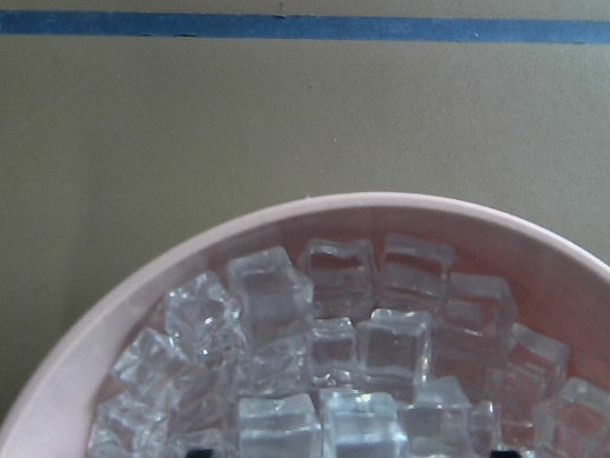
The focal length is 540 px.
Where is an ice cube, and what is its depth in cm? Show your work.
Position in the image: (276, 427)
Edges: (238, 425), (319, 425)
Size in pixels = 319 - 238 = 81 px
Real size ≈ 2.6 cm
Distance from the camera = focal length × real size / size in pixels = 540 × 2.6 / 81 = 17.3 cm
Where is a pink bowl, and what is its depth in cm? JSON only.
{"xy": [572, 298], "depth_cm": 16.0}
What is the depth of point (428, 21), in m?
0.24
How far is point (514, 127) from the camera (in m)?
0.24
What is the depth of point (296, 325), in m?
0.18
